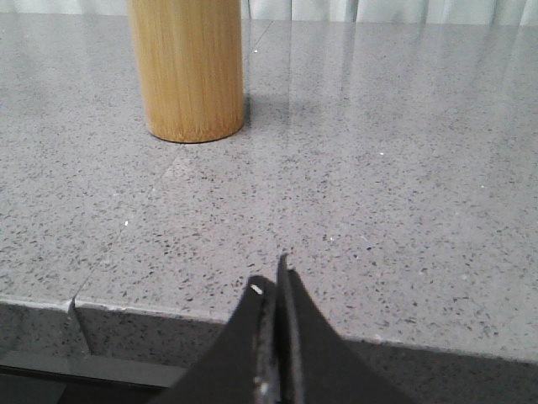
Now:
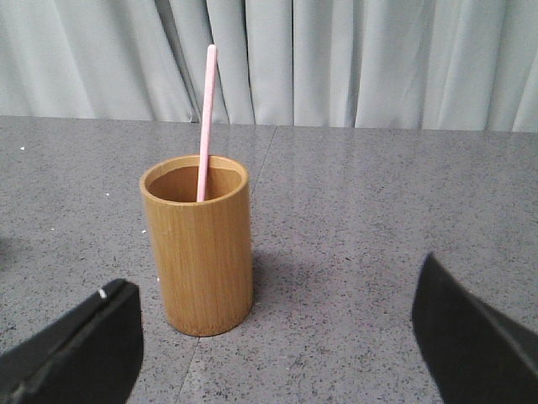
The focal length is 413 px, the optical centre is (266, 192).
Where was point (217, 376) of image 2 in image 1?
[203, 167]
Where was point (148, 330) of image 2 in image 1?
[129, 139]
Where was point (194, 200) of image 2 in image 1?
out of view
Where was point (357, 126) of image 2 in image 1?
[358, 21]
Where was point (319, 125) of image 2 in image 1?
[319, 20]
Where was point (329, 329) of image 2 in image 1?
[324, 140]
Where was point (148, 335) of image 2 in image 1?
[129, 142]
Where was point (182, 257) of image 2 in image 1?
[164, 26]
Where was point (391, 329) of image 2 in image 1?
[391, 140]
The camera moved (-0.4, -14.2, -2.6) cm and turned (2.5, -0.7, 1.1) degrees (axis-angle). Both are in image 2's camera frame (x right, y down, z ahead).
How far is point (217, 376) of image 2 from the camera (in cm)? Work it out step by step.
In image 1: (203, 167)
Lens distortion: small
Corrected for the turn = (203, 167) rotated by (-2.5, 0.7, -1.1) degrees = (208, 186)
Shift in y = 186 - 376 = -190 px
Pixels from centre = 186 - 192 = -6 px
Depth = (focal length × move down - pixels from centre × move ahead) / shift = (413 × (-14.2) - (-6) × (-2.6)) / (-190) = (-5864.6 - 15.6) / (-190) = -5880.2 / (-190) = 30.9 cm
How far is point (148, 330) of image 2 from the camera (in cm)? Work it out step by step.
In image 1: (129, 139)
Lens distortion: small
Corrected for the turn = (129, 139) rotated by (-2.5, 0.7, -1.1) degrees = (134, 160)
Shift in y = 160 - 330 = -170 px
Pixels from centre = 160 - 192 = -32 px
Depth = (focal length × move down - pixels from centre × move ahead) / shift = (413 × (-14.2) - (-32) × (-2.6)) / (-170) = (-5864.6 - 83.2) / (-170) = -5947.8 / (-170) = 35.0 cm
